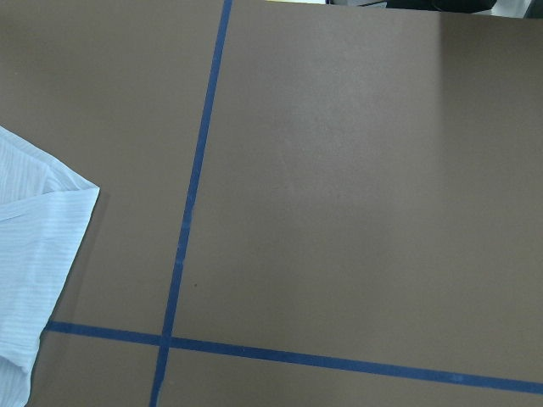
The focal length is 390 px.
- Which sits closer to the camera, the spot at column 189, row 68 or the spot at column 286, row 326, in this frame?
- The spot at column 286, row 326 is closest.
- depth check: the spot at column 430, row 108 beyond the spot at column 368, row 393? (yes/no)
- yes
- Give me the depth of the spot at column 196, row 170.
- Its depth is about 430 mm.
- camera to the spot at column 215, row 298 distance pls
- I'd estimate 396 mm.
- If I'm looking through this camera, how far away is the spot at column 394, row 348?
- I'd say 377 mm.
